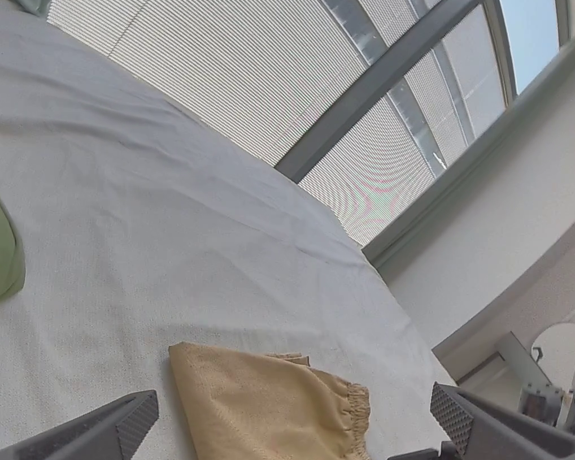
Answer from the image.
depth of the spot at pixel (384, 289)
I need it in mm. 1240 millimeters
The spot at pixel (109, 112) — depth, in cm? 53.4 centimeters
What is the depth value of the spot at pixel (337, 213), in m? 1.879 meters
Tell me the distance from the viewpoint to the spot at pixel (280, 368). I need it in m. 0.308 meters
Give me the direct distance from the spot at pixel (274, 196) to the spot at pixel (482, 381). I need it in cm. 236.6 centimeters
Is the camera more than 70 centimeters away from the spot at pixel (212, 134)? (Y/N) Y
